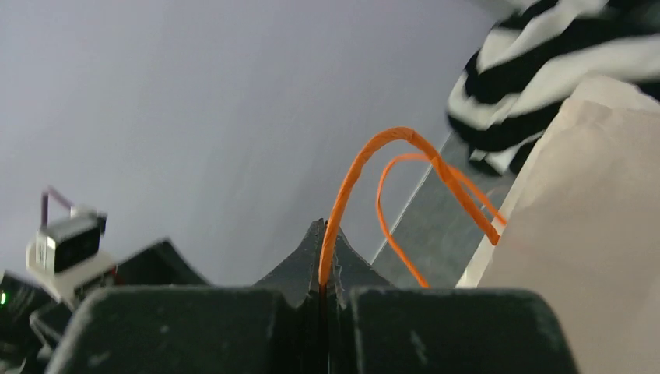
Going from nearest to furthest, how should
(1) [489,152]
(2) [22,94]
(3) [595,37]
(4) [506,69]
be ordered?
(3) [595,37] → (4) [506,69] → (1) [489,152] → (2) [22,94]

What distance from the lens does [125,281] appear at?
0.334 m

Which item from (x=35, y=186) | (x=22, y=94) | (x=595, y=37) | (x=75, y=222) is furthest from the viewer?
(x=35, y=186)

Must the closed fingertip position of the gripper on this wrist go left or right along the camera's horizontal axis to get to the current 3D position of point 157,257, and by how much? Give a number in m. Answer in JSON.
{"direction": "left", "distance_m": 0.180}

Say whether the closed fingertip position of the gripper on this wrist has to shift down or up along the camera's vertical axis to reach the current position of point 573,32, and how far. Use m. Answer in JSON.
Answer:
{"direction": "up", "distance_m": 0.212}

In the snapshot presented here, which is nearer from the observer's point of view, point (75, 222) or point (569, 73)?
point (75, 222)

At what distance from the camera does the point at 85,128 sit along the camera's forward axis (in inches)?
24.97

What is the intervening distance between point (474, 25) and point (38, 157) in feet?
2.940

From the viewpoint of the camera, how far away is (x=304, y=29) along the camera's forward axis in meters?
0.635

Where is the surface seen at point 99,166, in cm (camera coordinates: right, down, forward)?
(-45.7, -4.4, 66.6)

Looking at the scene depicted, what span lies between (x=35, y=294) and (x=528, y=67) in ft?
2.068

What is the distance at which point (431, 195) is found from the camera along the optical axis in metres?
0.659

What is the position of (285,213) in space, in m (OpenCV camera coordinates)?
(-0.099, 0.059, 0.778)

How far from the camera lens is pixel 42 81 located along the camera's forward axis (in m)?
0.591

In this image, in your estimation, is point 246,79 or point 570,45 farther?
point 246,79

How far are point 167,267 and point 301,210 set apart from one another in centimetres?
44.1

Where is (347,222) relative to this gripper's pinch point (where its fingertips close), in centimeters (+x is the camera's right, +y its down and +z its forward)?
(4.8, 6.5, 66.1)

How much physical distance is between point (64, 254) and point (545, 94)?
1.863 feet

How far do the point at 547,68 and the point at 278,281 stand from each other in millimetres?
489

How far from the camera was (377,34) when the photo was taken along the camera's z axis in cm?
65.8

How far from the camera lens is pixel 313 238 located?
0.379 feet

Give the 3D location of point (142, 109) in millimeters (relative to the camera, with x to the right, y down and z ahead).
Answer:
(-357, -151, 641)

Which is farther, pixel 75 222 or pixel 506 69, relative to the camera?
pixel 506 69

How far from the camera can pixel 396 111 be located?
0.725m

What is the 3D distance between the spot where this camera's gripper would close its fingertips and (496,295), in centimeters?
11.7

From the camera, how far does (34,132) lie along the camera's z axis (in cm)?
62.1

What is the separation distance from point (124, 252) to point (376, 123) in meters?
0.628
